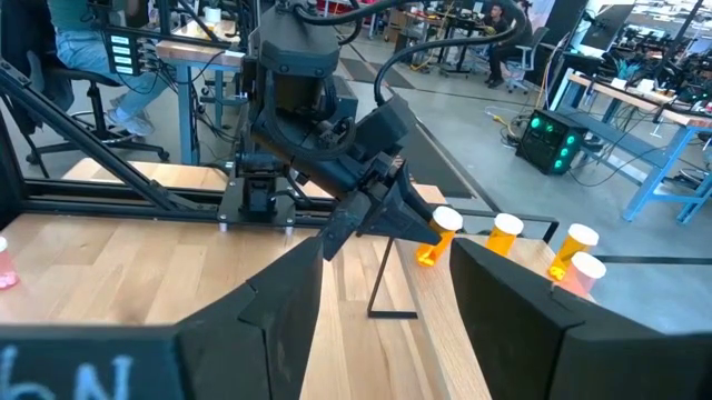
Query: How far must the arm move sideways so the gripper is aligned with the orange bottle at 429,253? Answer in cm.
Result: 6.5 to the right
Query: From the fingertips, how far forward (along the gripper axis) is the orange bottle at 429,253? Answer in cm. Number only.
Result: 22.0
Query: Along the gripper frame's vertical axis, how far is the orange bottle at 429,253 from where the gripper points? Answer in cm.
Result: 12.3 down
